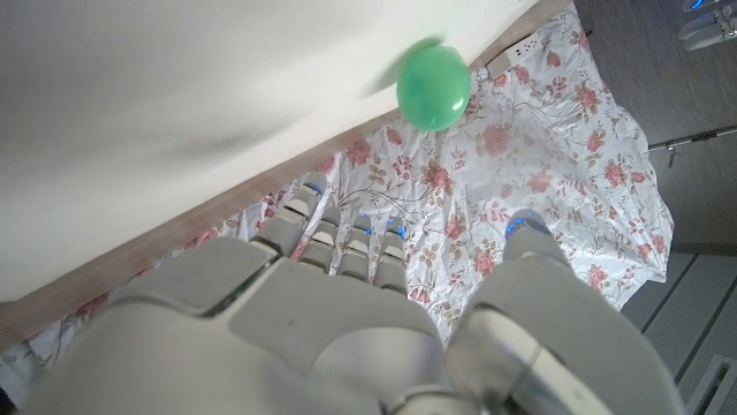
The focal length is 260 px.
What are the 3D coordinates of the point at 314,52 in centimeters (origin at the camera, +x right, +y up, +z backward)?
(-3.2, 8.5, -14.5)

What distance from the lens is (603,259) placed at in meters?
0.776

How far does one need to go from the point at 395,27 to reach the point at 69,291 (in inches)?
18.49

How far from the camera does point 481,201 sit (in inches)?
26.58

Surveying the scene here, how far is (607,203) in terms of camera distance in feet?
2.670

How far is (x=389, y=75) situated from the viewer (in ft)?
0.843

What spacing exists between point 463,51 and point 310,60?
0.907 ft

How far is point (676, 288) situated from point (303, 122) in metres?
2.179

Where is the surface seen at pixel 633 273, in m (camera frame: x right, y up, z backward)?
(0.834, -0.168, -0.824)

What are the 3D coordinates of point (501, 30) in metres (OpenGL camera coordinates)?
(0.186, 0.248, -0.372)

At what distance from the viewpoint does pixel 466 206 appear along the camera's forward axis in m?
0.670

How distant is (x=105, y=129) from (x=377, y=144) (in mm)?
552

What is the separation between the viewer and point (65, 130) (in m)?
0.096

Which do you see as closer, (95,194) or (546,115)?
(95,194)

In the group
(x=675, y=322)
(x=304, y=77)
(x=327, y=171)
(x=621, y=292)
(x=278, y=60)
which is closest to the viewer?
(x=278, y=60)

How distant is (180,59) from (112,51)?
2.0 cm

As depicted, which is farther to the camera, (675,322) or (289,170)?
(675,322)

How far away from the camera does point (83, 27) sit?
70mm

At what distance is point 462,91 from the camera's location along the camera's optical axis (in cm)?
24.5

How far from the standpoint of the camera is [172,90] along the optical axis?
0.109 metres

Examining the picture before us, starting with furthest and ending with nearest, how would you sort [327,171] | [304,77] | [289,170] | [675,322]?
[675,322]
[327,171]
[289,170]
[304,77]

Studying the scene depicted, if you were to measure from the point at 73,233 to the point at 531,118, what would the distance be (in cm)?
95.5

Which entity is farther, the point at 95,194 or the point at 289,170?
the point at 289,170
